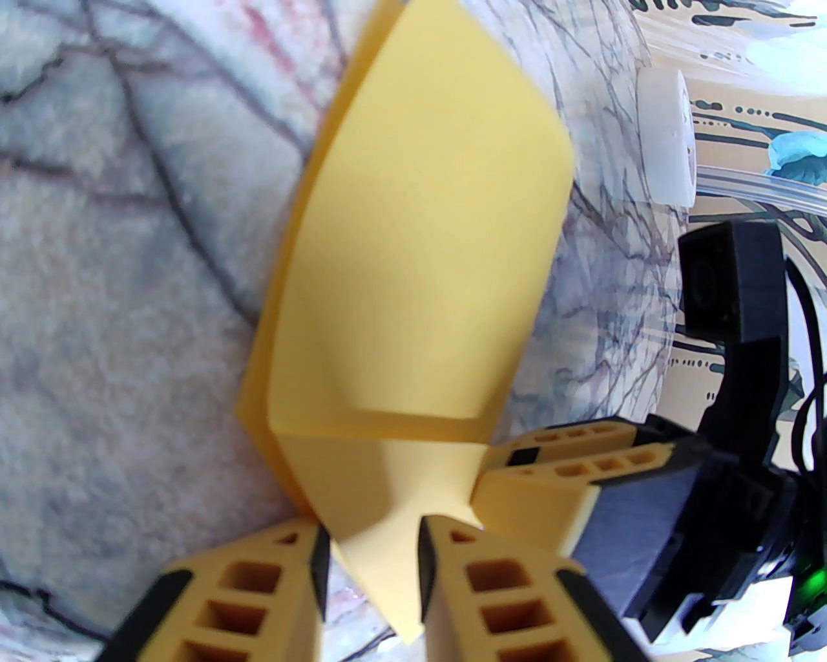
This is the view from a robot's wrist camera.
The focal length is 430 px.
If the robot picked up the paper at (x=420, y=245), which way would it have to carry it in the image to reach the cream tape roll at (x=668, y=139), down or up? up
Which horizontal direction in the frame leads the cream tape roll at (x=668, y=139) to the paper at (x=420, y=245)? left
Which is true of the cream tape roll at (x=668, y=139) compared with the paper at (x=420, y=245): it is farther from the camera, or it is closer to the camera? farther
